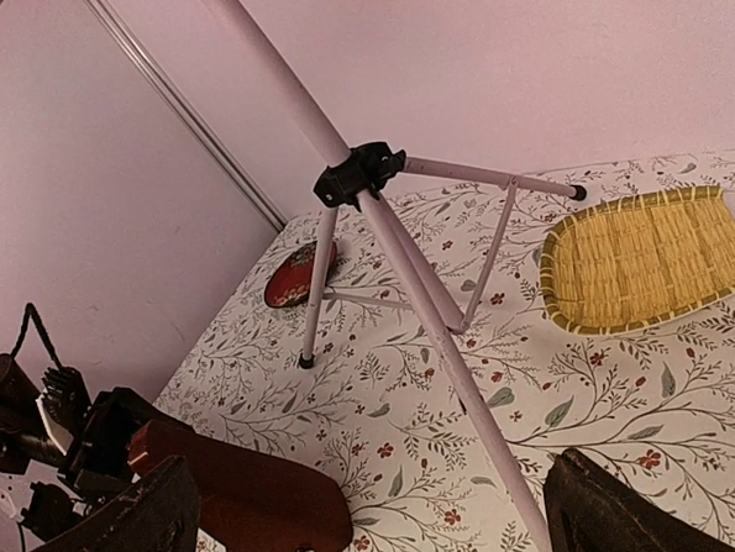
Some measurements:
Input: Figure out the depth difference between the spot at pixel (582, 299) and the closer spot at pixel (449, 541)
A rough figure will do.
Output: 74 millimetres
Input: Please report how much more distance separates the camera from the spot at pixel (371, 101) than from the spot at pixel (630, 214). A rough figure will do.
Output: 237 millimetres
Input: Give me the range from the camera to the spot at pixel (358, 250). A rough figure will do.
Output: 698 millimetres
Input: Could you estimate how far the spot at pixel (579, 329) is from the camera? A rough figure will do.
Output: 318 millimetres
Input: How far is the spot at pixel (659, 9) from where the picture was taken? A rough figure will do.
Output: 302 millimetres
